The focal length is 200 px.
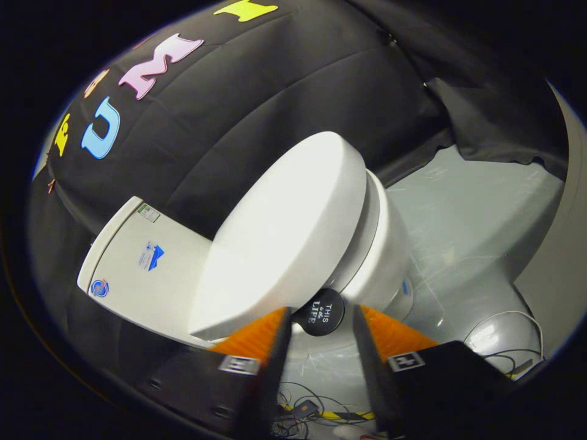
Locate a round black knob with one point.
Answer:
(320, 313)

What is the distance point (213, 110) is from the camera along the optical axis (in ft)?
1.810

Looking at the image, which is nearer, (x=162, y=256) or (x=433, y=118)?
(x=162, y=256)

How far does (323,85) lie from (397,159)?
1.688 feet

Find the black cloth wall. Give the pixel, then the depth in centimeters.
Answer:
[269, 91], 54.3 centimeters

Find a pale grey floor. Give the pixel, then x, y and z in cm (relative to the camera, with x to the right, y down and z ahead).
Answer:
[477, 207], at (63.6, -5.7, 46.1)

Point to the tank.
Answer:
(140, 263)

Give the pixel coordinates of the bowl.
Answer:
(382, 256)

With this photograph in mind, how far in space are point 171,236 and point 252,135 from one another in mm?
473

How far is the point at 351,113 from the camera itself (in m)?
0.630

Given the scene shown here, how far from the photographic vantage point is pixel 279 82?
1.713 ft

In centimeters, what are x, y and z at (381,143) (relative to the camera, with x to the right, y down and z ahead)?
(36.5, -38.3, 72.9)

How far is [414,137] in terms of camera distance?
71.7 cm

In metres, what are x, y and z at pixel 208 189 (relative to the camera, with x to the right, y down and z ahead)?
(-0.354, -0.145, 0.752)

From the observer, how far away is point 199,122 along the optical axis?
1.870ft

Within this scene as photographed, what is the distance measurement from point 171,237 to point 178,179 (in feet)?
1.199

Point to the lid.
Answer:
[287, 236]

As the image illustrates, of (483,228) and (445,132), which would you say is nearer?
(483,228)

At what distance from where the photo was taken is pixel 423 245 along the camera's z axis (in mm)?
556

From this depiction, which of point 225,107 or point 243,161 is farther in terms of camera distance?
point 243,161

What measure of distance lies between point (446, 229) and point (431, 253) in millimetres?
115

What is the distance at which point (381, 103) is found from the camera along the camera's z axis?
603mm

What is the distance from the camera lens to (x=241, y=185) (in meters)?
0.771
